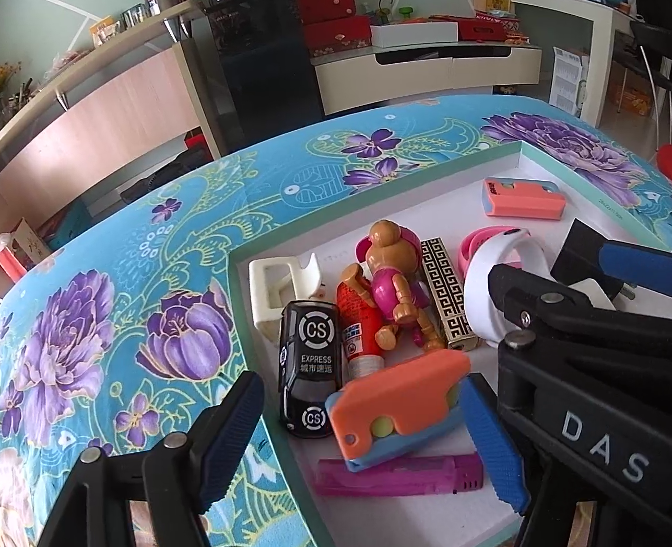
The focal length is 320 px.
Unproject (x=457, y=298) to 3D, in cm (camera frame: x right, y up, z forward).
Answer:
(7.0, -1.4, 17.6)

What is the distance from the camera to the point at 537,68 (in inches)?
51.48

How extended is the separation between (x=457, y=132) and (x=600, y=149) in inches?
7.74

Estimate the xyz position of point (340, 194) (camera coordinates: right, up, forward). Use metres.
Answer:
(0.003, 0.074, 0.292)

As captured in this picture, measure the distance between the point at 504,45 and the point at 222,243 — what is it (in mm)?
1766

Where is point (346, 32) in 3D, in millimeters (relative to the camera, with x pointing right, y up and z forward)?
(24, 1079, 1141)

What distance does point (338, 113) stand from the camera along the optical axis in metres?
1.302

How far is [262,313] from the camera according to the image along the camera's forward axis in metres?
0.180

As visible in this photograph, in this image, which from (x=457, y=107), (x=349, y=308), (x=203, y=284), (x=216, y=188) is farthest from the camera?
(x=457, y=107)

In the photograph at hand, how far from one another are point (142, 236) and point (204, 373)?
0.673 ft

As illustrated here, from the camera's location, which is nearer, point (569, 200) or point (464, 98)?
point (569, 200)

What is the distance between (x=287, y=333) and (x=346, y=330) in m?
0.034

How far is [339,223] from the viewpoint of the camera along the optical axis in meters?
0.247

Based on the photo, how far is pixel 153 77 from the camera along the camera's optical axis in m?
0.981

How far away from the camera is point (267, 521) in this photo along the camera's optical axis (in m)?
0.128

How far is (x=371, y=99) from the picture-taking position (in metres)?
1.247

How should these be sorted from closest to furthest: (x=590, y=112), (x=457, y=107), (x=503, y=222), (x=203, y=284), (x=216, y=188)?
(x=503, y=222), (x=203, y=284), (x=216, y=188), (x=457, y=107), (x=590, y=112)

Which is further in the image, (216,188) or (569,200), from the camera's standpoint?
(216,188)

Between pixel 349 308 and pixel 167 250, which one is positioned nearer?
pixel 349 308

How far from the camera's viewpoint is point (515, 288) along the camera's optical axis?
0.097m

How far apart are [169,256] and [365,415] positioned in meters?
0.251

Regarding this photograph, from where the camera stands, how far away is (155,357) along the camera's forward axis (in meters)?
0.215

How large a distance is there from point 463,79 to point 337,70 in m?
0.650
